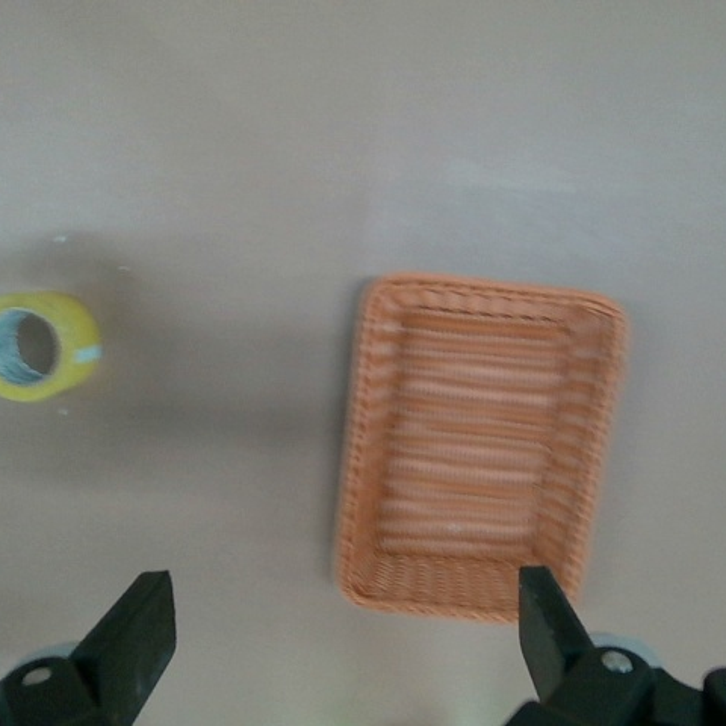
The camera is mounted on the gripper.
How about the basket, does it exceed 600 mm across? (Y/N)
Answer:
N.
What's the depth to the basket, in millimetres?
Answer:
About 610 mm.
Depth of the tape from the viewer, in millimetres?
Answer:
About 606 mm.
